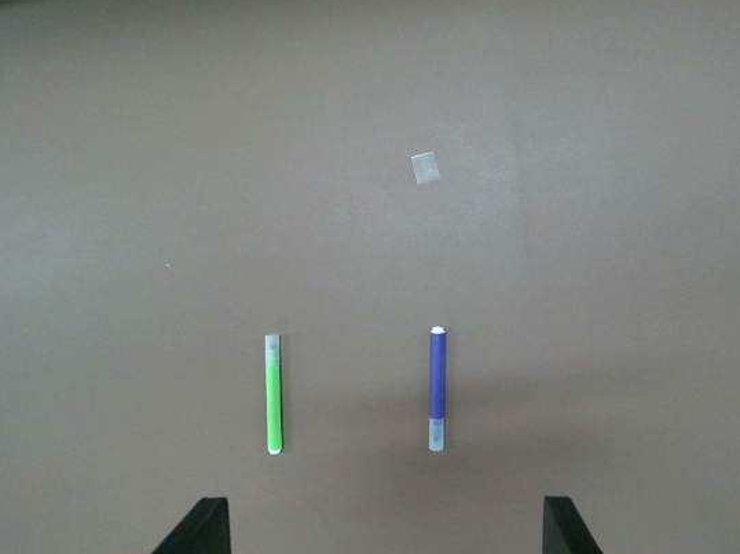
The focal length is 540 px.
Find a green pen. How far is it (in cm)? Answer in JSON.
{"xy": [273, 392], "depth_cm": 57.2}
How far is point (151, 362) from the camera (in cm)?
59.7
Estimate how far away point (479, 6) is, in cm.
51.8
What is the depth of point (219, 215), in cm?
56.9
